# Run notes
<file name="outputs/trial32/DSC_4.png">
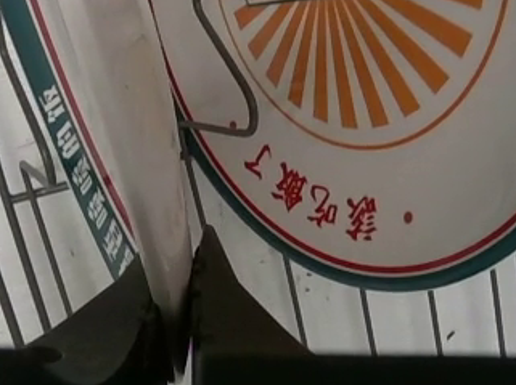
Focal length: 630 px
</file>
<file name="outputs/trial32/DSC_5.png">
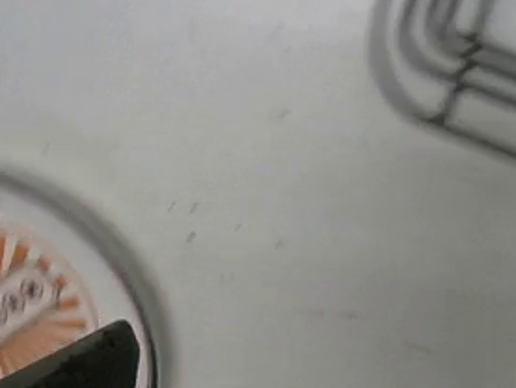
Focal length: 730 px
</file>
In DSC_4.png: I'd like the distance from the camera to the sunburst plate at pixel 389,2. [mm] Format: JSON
{"result_mm": 163}
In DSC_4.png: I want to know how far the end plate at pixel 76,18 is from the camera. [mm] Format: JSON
{"result_mm": 80}
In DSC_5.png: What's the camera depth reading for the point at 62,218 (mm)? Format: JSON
{"result_mm": 356}
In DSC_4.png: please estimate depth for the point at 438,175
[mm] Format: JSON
{"result_mm": 163}
